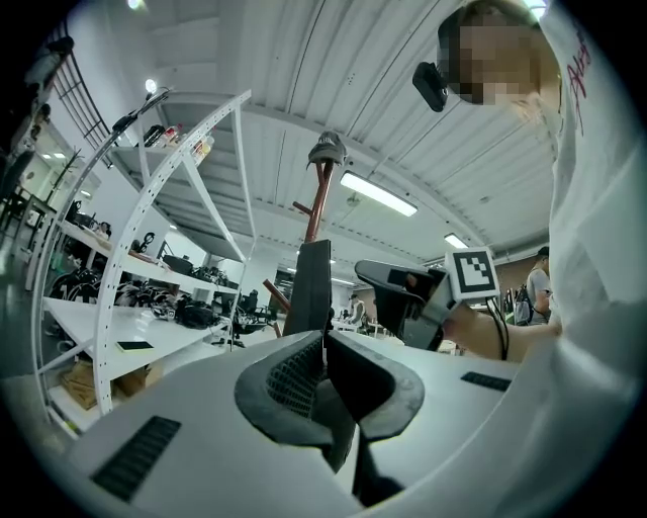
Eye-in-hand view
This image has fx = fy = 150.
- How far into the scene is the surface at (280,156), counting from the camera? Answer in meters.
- 1.955 meters
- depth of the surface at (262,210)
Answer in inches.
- 125.1 inches
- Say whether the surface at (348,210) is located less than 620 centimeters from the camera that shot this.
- yes
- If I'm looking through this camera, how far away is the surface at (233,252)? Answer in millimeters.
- 1569 millimeters
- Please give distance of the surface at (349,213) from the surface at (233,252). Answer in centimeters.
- 225.8 centimeters
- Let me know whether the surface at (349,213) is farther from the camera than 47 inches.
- yes
